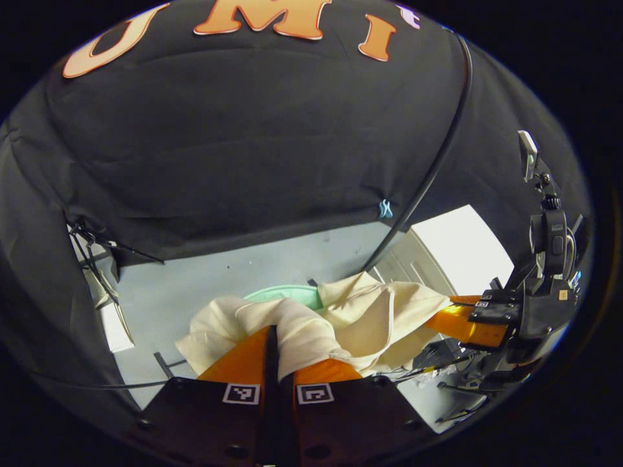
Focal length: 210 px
Question: I need the actual distance from pixel (172, 104) to pixel (235, 259), not the on-screen one. Round it.
Answer: 37 inches.

Question: Depth reading at pixel (420, 146)? Round it.
Answer: 36 inches.

Question: Straight-line distance, pixel (415, 102) to pixel (320, 160)? Round it.
Answer: 23 inches.

Question: Does pixel (415, 102) or pixel (172, 104) sit farther from the camera?
Answer: Pixel (415, 102).

Question: Depth reading at pixel (320, 160)? Round it.
Answer: 29 inches.

Question: Less than 21 inches between the lens and pixel (350, 268)? True or false?
Answer: False.

Question: How far back from the lens is pixel (235, 259)? Round it.
Answer: 44 inches.

